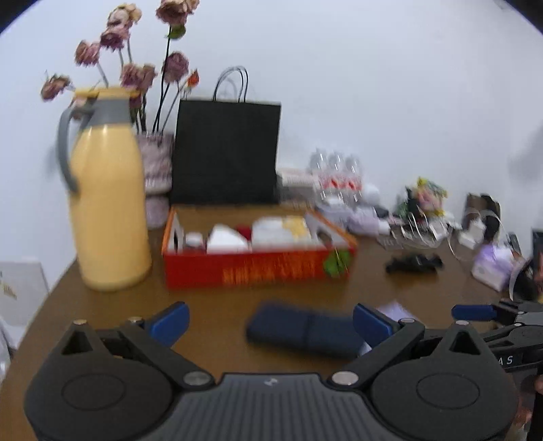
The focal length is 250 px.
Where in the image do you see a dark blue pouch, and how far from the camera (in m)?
(305, 331), 0.275 m

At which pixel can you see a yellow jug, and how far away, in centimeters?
(105, 210), 30.0 centimeters

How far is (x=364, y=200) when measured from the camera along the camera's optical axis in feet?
2.546

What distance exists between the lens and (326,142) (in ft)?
2.360

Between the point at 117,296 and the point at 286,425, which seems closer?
the point at 286,425

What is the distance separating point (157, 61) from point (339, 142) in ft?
1.954

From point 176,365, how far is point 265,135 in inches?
22.86

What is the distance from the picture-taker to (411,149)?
0.801 m

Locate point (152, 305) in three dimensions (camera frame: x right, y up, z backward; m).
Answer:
(-0.172, -0.085, -0.324)

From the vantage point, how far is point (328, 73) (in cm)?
62.3

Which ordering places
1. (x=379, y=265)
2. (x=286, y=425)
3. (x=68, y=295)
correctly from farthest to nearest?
(x=379, y=265), (x=68, y=295), (x=286, y=425)

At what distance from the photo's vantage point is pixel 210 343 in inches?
10.88

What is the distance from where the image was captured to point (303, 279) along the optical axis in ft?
1.366

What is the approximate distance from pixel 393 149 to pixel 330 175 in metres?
0.294

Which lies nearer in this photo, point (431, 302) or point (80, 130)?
point (80, 130)

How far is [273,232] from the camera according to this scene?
0.402 meters

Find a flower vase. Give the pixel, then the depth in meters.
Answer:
(156, 176), 0.534 meters

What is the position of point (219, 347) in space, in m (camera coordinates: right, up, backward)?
(-0.063, -0.119, -0.272)

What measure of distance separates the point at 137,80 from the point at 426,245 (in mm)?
848

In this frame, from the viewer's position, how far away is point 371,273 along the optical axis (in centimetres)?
47.4

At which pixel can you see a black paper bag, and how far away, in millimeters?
[227, 153], 564 millimeters
